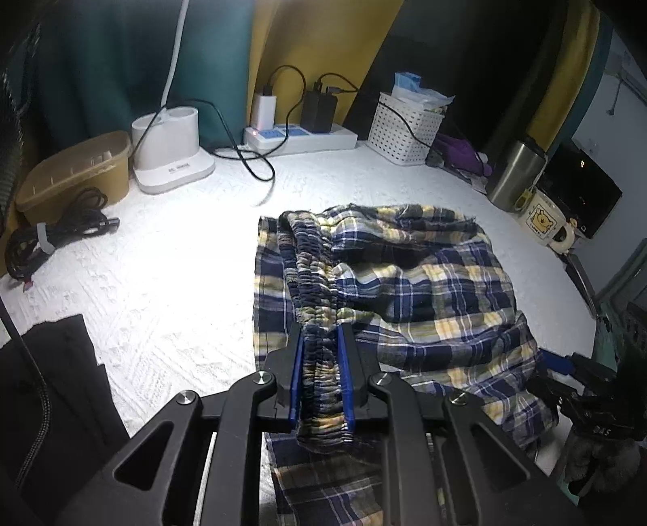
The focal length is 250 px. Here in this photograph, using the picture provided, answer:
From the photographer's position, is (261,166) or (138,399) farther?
(261,166)

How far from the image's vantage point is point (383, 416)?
0.063 m

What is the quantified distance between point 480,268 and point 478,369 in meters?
0.085

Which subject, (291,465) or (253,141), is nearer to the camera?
(291,465)

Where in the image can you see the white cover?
(169,275)

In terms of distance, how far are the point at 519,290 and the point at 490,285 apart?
0.156 m

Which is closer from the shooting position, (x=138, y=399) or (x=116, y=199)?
(x=138, y=399)

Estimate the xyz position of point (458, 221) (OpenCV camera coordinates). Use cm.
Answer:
(12.0, -4.2, 19.0)

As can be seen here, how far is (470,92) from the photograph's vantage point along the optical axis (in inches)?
18.24

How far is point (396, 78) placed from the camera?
297mm

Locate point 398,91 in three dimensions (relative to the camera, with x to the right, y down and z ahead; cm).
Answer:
(12.6, -28.6, 30.9)

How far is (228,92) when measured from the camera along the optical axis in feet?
0.786

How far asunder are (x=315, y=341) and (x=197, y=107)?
0.318m

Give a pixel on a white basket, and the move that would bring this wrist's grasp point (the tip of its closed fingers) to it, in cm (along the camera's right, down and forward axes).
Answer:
(401, 129), offset (13.7, -27.1, 22.3)

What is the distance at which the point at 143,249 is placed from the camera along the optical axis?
0.176 m

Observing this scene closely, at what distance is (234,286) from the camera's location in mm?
179

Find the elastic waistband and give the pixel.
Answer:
(311,259)

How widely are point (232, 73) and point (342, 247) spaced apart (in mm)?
262

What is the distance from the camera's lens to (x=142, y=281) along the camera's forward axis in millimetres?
158

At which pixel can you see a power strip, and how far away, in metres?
[301,140], 0.336 metres

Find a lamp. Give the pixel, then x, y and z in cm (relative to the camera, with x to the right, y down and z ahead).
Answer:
(169, 150), at (-18.5, -14.6, 23.7)

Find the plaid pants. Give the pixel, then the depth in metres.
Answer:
(421, 283), 0.151 metres

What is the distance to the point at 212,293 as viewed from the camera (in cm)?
17.0
